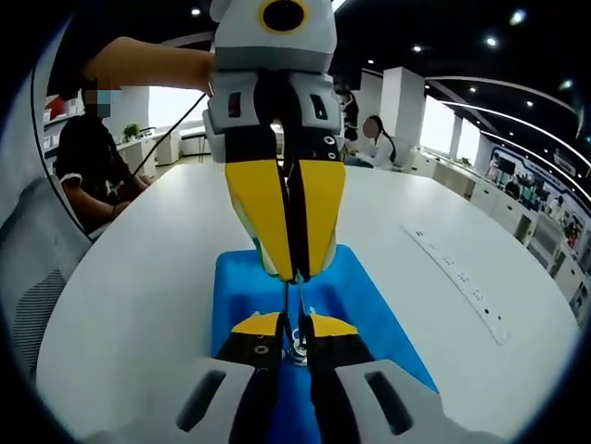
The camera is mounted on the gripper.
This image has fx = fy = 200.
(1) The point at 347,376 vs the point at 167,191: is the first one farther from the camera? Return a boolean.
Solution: False
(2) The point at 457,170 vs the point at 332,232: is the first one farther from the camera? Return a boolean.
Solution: True
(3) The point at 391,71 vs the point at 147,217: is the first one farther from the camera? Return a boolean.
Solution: True
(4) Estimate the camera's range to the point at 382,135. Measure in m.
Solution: 1.910
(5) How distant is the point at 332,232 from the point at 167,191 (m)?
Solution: 0.461
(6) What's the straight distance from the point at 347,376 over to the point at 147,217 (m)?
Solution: 0.385
